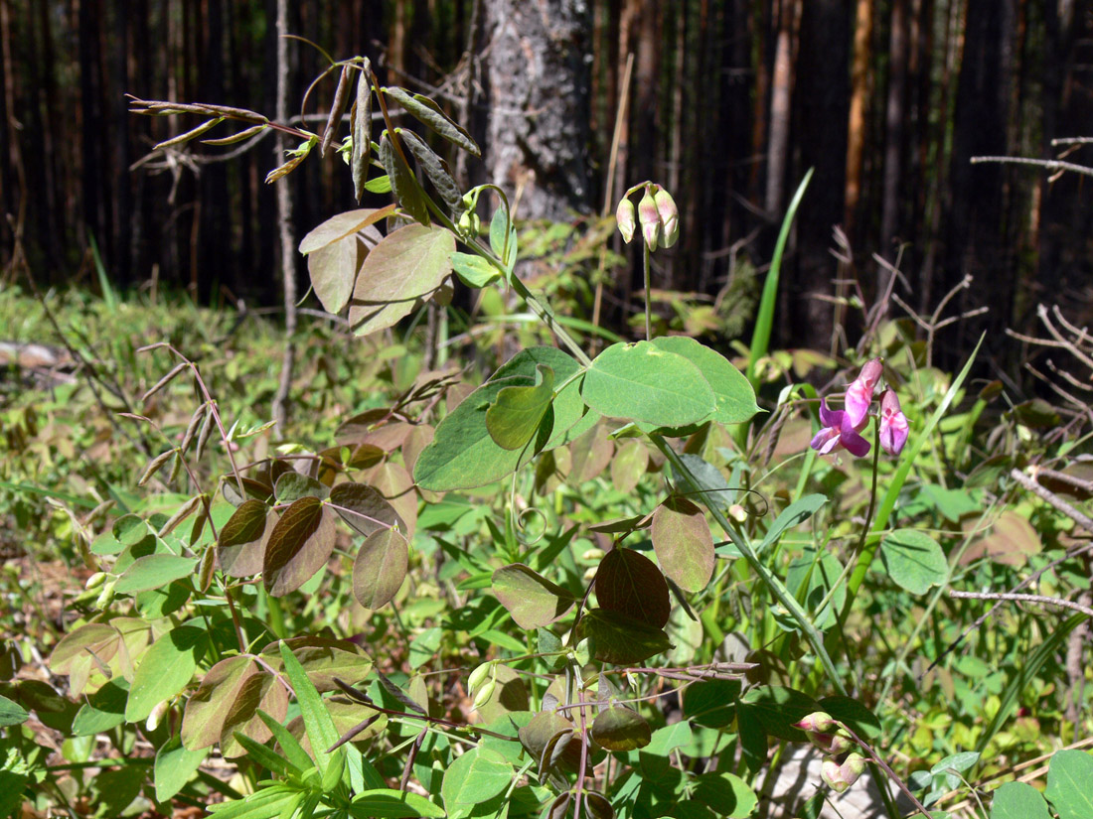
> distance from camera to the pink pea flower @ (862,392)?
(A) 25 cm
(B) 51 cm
(A)
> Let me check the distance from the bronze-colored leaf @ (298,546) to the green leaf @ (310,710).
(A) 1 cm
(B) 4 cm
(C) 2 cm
(B)
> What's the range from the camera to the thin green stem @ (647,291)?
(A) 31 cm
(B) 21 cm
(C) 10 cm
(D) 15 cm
(B)
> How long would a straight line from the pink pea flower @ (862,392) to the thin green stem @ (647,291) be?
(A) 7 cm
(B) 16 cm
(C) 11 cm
(A)
